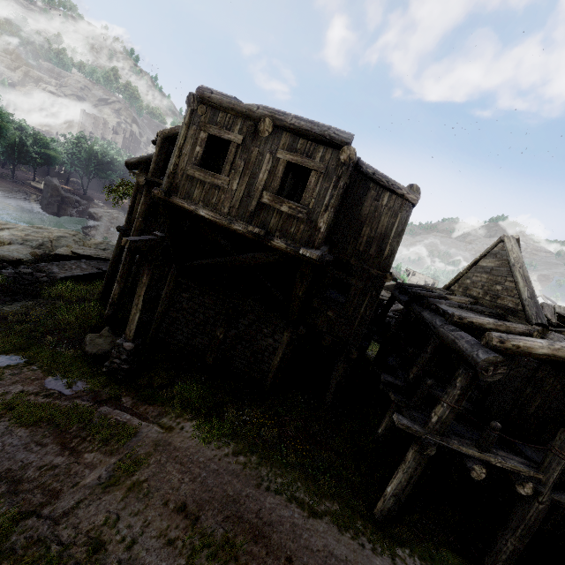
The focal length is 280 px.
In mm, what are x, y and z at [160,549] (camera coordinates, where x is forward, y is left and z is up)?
(4914, 2127, -4645)

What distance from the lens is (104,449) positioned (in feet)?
20.8

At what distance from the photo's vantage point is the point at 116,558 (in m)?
4.62

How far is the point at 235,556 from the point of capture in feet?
17.0

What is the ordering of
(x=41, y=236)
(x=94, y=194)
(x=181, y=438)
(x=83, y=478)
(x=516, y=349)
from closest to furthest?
(x=83, y=478) → (x=516, y=349) → (x=181, y=438) → (x=41, y=236) → (x=94, y=194)

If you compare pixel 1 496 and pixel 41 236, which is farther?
pixel 41 236

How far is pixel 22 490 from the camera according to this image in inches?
202

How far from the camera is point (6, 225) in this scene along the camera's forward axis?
2258cm

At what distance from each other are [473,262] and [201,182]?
43.2 ft

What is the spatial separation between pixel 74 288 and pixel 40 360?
24.8 ft

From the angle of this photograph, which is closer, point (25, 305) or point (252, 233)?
point (252, 233)

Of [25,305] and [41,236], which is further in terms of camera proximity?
[41,236]

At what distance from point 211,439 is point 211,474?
107 cm

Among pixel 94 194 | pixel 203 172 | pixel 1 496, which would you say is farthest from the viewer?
pixel 94 194

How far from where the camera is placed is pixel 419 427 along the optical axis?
671cm

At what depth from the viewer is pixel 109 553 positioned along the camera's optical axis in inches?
183

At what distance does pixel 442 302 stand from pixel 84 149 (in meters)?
68.1

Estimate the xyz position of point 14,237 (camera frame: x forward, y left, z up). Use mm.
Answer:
(21969, 20836, 3536)

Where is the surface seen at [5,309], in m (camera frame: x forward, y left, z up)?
(11.77, 11.53, -1.12)

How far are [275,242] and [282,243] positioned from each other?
19cm

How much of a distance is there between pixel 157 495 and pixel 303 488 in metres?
3.36

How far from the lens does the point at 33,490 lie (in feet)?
17.0

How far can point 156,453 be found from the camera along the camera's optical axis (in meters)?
6.61
